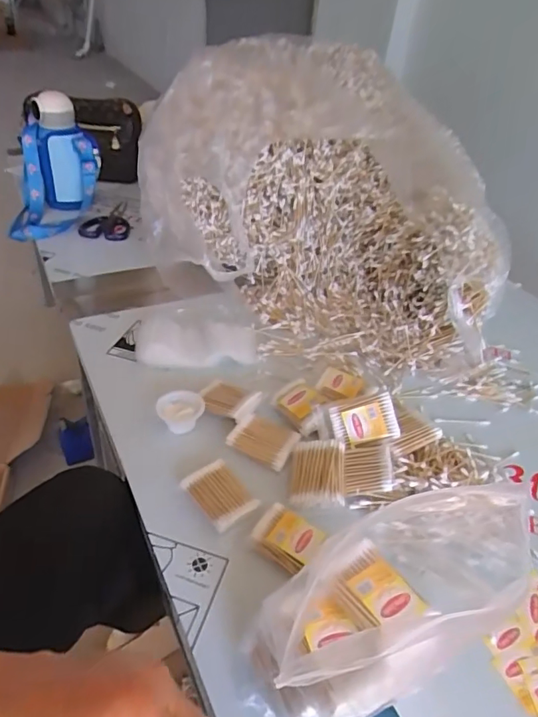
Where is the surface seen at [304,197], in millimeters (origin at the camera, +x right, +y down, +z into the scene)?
(57, -258, 800)

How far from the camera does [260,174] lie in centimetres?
79.0

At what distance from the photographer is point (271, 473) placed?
1.769 ft

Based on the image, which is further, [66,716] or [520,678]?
[520,678]

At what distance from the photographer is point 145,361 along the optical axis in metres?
0.665

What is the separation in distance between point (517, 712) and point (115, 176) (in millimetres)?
1162

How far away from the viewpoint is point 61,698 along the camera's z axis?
16.5 cm

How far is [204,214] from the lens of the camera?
81.7 centimetres

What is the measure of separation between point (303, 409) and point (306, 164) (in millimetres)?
437

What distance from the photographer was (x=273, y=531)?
1.545 ft

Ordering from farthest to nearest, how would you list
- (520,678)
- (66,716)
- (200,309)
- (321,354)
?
(200,309)
(321,354)
(520,678)
(66,716)

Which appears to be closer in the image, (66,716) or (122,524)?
(66,716)

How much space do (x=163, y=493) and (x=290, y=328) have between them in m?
0.330

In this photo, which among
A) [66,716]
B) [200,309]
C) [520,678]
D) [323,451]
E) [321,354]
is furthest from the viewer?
[200,309]

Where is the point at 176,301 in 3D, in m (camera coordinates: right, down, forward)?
(-0.150, -0.093, 0.811)

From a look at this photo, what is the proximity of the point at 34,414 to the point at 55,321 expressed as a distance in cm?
48.4

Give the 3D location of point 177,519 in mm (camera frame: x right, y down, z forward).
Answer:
(-90, 158, 491)

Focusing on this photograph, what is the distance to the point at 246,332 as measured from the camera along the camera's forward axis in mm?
728

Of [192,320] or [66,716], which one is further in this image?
[192,320]

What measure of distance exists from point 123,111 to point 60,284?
1.607ft

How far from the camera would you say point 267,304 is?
0.784 meters

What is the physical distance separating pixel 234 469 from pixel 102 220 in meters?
0.678

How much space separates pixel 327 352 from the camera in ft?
2.338
